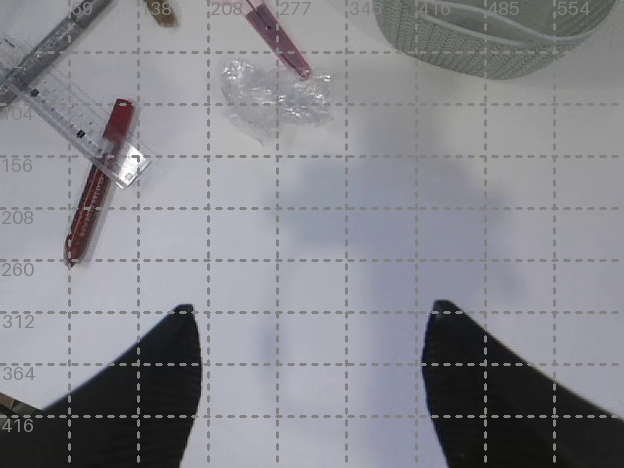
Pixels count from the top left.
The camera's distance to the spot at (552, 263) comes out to 35.0 cm.
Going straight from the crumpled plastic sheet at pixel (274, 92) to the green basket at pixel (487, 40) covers 15.9 cm.
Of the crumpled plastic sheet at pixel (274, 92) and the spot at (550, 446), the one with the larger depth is the crumpled plastic sheet at pixel (274, 92).
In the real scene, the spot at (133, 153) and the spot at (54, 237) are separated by 8.6 cm, point to point.
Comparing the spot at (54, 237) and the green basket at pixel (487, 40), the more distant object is the spot at (54, 237).
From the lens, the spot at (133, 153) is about 36.9 cm away.
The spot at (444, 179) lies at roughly 36.1 cm from the camera.
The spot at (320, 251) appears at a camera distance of 35.6 cm.
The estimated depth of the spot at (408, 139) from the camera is 36.7 cm.
